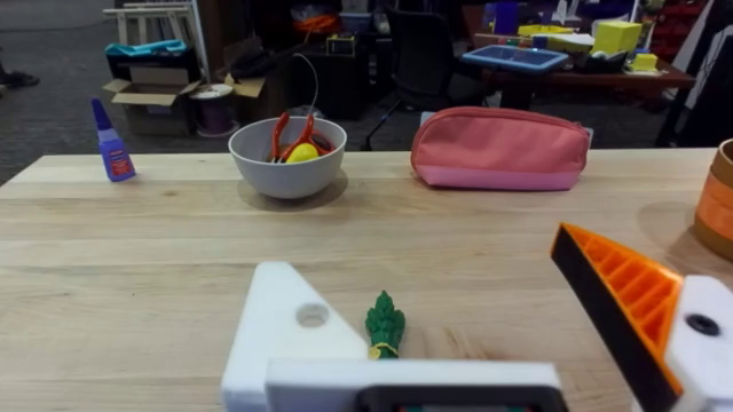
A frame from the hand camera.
[INFO] the dark green vegetable @ (x=384, y=324) z distance from camera: 14.0 in
[INFO] 3D dist the white bowl @ (x=289, y=180) to the small blue bottle @ (x=113, y=144): 11.3 in
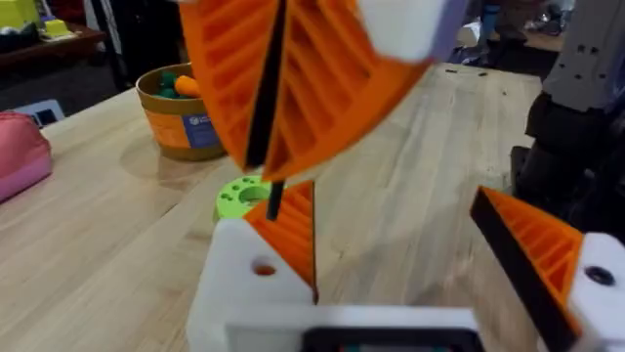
[INFO] the spot at pixel (x=182, y=127) z distance from camera: 18.3 in
[INFO] 3D dist the holder @ (x=229, y=203) to the bucket @ (x=181, y=112): 5.5 in
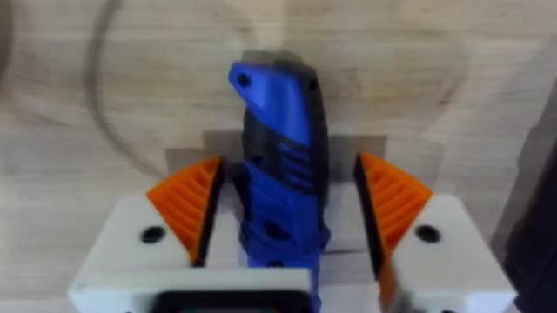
[INFO] the screwdriver @ (x=283, y=114) z distance from camera: 6.1 in
[INFO] 3D dist the screwdriver @ (x=283, y=114) to the spot at pixel (x=289, y=189): 1.6 in
